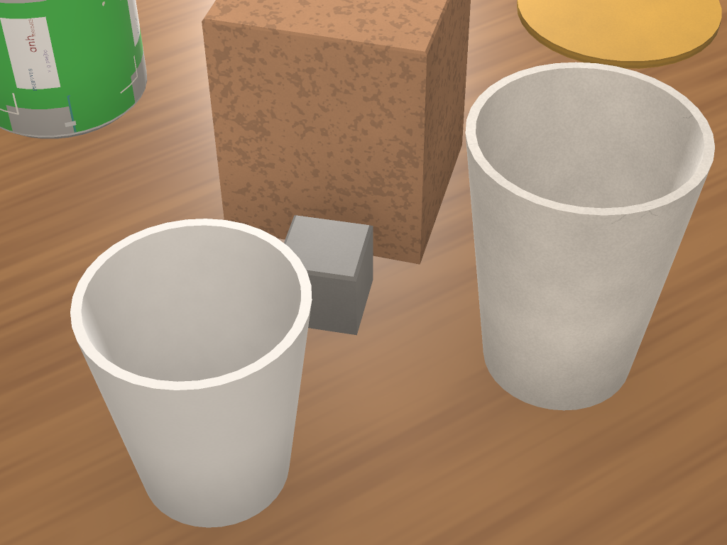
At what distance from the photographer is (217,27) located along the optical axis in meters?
0.423

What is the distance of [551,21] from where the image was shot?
58.4 centimetres

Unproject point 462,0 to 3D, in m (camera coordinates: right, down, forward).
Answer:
(0.036, -0.099, 0.457)

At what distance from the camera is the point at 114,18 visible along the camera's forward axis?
0.507 m

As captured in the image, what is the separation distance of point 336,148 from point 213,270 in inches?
3.23

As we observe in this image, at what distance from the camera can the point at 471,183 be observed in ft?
1.248

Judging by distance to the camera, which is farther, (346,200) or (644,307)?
(346,200)

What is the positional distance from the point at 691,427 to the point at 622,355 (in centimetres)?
3.6

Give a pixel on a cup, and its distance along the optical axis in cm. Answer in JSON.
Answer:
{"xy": [193, 332], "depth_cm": 39.9}

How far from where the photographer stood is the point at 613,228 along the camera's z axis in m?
0.352

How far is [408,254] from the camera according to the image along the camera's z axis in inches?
18.54

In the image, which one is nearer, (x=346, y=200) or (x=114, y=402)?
(x=114, y=402)

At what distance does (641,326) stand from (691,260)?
8.4 cm

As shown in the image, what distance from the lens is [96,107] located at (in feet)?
1.714

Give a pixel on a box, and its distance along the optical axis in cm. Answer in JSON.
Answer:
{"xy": [338, 112], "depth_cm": 43.4}

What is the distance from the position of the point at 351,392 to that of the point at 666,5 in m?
0.276

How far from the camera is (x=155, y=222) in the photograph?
49.2cm

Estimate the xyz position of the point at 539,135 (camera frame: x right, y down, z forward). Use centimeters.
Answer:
(5.7, -4.5, 41.1)
